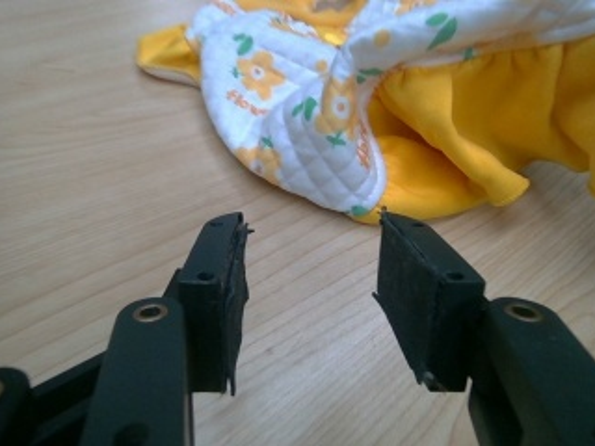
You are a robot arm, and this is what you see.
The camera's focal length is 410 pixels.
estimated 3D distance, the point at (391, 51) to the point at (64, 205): 16.0 centimeters
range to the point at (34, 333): 14.5 centimeters
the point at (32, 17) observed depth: 28.2 centimeters
